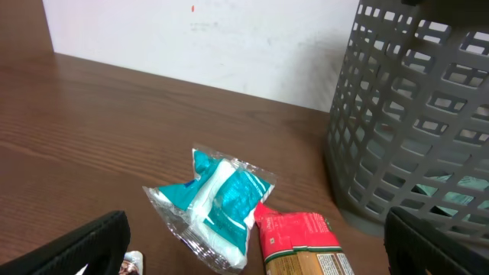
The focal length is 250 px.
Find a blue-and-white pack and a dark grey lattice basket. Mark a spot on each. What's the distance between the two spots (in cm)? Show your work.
Blue-and-white pack: pixel (206, 206), depth ≈ 22.7 cm
Dark grey lattice basket: pixel (408, 140), depth ≈ 22.3 cm
Gap in the image plane ≈ 19.2 cm
Depth gap = 22.7 − 22.3 = 0.4 cm
Total distance = √(gap in the image plane² + depth gap²) = √(19.2² + 0.4²) = 19.2 cm
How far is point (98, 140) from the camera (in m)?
0.370
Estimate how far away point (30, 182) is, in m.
0.285
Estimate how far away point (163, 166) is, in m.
0.349
